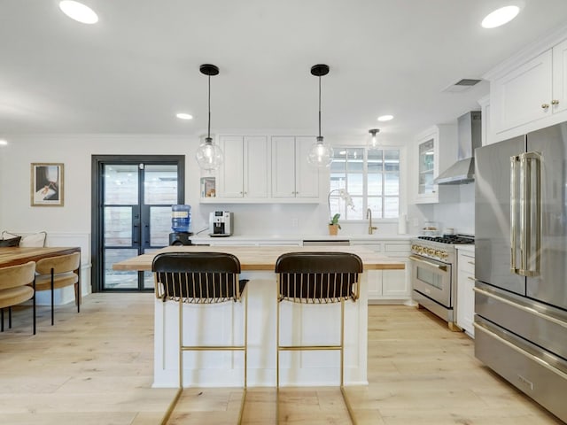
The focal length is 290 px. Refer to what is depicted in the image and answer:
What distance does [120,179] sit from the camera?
442 cm

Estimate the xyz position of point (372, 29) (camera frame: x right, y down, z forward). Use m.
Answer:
(0.56, -1.14, 1.79)

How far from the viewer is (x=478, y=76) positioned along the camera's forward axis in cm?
240

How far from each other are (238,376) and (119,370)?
999mm

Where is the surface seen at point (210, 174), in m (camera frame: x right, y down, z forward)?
(-1.05, -0.54, 4.12)

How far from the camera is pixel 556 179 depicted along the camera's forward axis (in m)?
1.63

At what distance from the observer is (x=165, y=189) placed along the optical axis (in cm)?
441

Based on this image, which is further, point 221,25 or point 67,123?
point 67,123

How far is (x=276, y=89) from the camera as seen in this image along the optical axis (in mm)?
2688

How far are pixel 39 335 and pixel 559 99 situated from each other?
475 cm

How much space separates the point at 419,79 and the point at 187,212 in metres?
3.30

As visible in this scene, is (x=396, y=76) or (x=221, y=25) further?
(x=396, y=76)

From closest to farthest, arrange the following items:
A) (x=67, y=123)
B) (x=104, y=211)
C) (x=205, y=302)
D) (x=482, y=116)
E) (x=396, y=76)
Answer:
(x=205, y=302)
(x=396, y=76)
(x=482, y=116)
(x=67, y=123)
(x=104, y=211)

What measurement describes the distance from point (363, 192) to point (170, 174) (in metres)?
3.01

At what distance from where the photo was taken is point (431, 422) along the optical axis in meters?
1.69

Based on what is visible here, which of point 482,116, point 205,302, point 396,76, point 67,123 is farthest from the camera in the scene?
point 67,123

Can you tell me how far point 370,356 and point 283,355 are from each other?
0.92 meters

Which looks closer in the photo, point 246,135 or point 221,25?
point 221,25

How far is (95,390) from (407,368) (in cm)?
233

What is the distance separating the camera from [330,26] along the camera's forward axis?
1755mm

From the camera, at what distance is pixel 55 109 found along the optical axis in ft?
10.6

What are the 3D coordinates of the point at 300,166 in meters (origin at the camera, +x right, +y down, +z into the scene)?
(0.25, -0.66, 4.07)

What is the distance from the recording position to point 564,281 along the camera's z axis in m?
1.60
